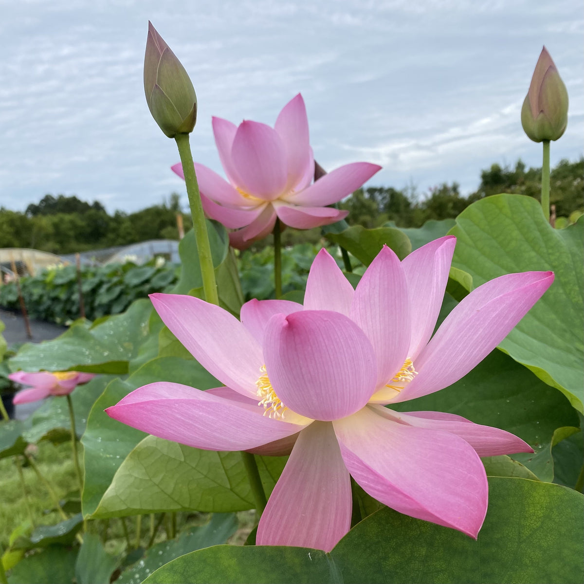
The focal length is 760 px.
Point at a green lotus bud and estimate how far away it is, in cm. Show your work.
Location: (167, 87)
Endpoints: (149, 21), (181, 133)
Apparent size = √((181 − 149)² + (133 − 21)²) = 116 px
Actual size ≈ 8.3 cm
Depth = focal length × actual size / apparent size = 760 × 8.3 / 116 = 54.4 cm
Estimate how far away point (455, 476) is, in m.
0.442
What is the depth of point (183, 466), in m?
0.648
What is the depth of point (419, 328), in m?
0.530
